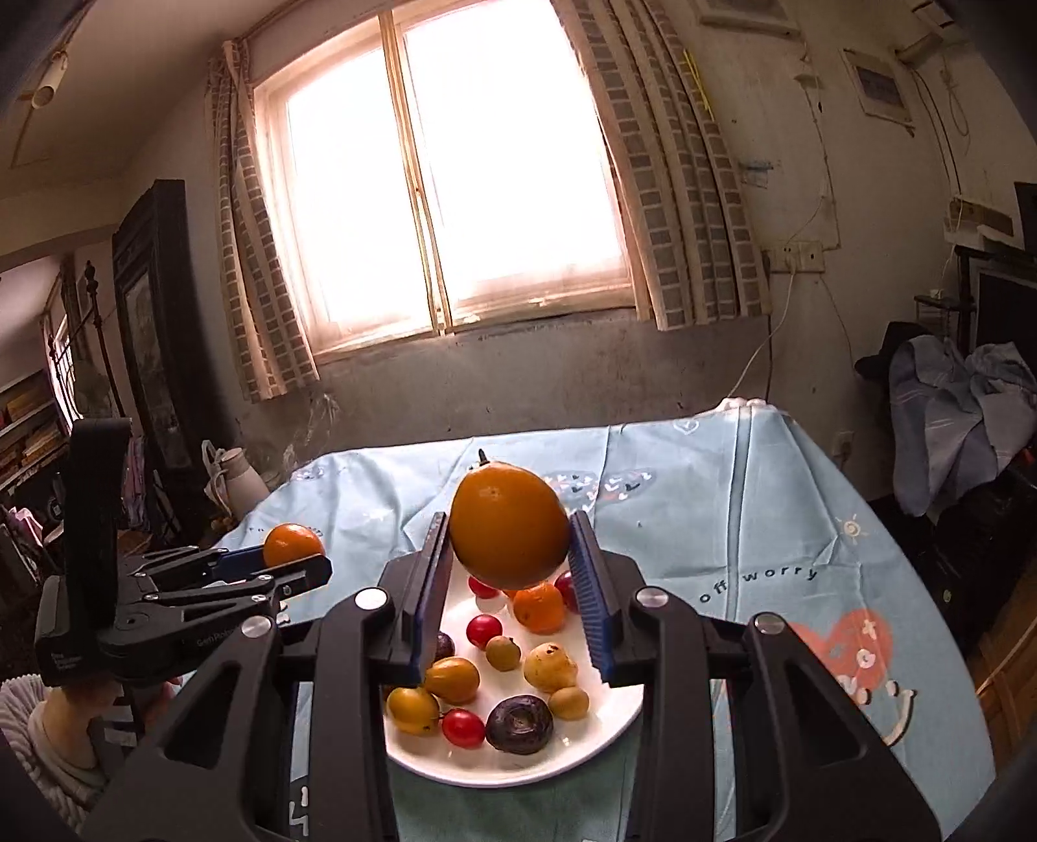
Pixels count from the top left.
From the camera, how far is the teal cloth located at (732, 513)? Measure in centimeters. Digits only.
36.7

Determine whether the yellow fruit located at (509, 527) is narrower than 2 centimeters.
no

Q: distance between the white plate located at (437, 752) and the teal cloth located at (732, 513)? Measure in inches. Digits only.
14.0

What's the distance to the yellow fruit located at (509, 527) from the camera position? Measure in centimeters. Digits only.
10.6

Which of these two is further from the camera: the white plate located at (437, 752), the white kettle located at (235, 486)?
white kettle

